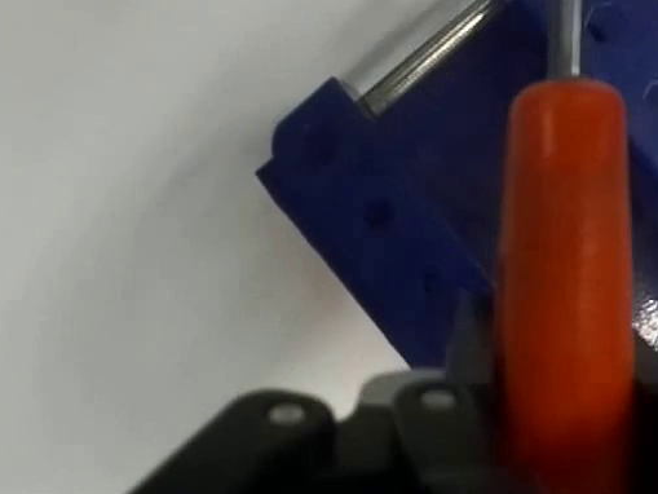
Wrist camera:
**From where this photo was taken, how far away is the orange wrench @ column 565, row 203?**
Approx. 14.0 centimeters.

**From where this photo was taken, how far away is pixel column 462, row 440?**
Approx. 11.3 centimeters.

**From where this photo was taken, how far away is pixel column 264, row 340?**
Approx. 30.6 centimeters.

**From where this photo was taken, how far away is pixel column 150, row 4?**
Approx. 31.0 centimeters.

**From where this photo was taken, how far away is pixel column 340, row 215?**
Approx. 23.7 centimeters.

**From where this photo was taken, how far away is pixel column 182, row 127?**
Approx. 30.9 centimeters.

